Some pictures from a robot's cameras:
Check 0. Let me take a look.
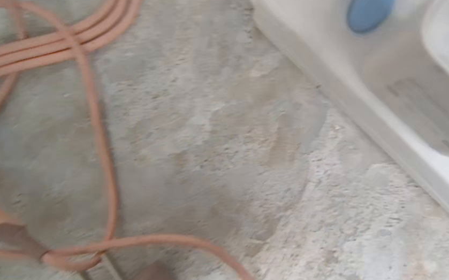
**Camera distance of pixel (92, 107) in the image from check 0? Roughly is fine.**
Pixel (92, 107) in the image from check 0 sits about 16cm away.

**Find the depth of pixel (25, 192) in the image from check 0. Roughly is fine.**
It's 17cm away.

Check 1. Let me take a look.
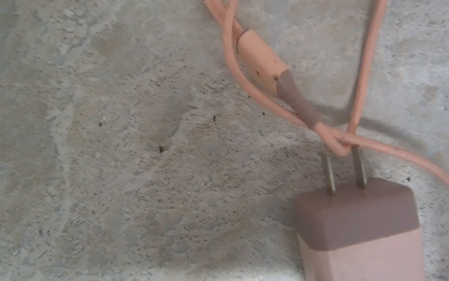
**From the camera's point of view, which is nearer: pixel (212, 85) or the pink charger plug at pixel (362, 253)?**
The pink charger plug at pixel (362, 253), I think.

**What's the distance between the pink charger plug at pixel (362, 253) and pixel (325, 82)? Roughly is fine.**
The distance is about 7cm.

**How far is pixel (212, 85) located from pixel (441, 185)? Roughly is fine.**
The distance is about 11cm.

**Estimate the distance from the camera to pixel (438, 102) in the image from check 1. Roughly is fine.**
Pixel (438, 102) in the image from check 1 sits about 13cm away.

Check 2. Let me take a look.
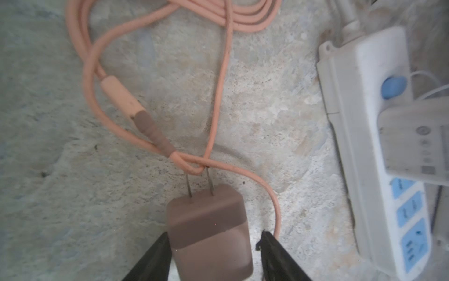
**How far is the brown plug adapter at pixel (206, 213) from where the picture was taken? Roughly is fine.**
Close to 8cm.

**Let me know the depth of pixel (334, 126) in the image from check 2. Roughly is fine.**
Somewhere near 13cm.

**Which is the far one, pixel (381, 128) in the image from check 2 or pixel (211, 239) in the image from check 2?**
Probably pixel (381, 128) in the image from check 2.

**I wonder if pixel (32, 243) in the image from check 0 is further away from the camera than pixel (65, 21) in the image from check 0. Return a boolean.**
False

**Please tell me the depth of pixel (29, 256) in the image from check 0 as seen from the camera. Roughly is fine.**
It's roughly 14cm from the lens.

